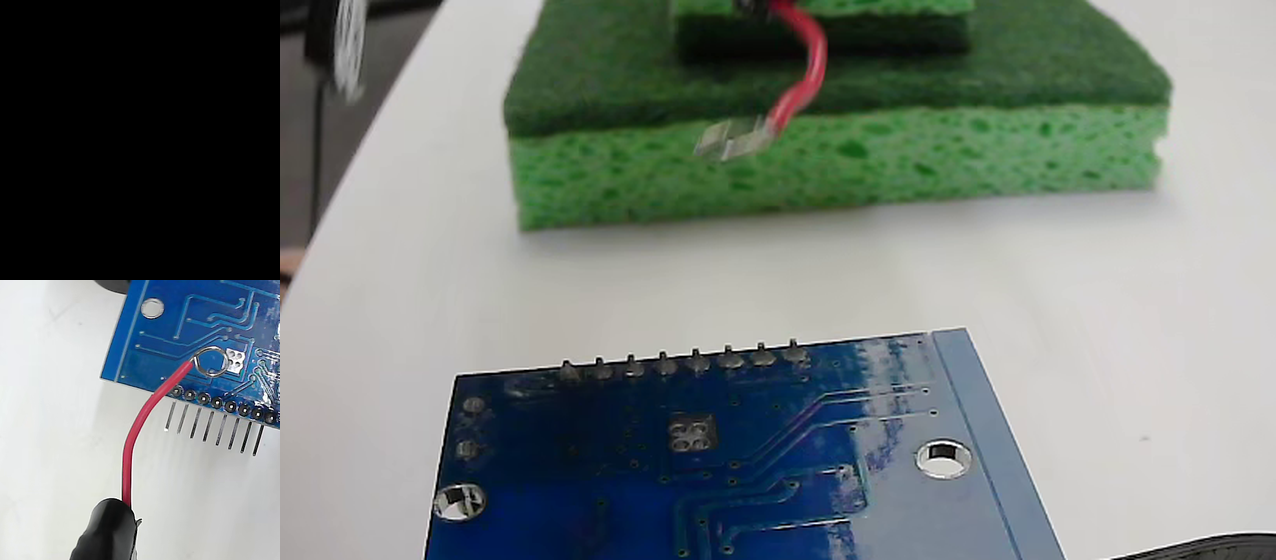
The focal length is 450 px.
depth reading for the surface at (4, 334) (mm) ... 264
the surface at (74, 502) z distance from camera (mm) ... 258
the surface at (263, 518) → the surface at (74, 502) length (mm) ... 111
straight-line distance the surface at (181, 298) to the surface at (4, 334) (mm) ... 139
depth of the surface at (38, 321) (mm) ... 262
farther target (the surface at (263, 518), the surface at (181, 298)) ... surface at (263, 518)
the surface at (52, 473) distance from lens (mm) ... 259
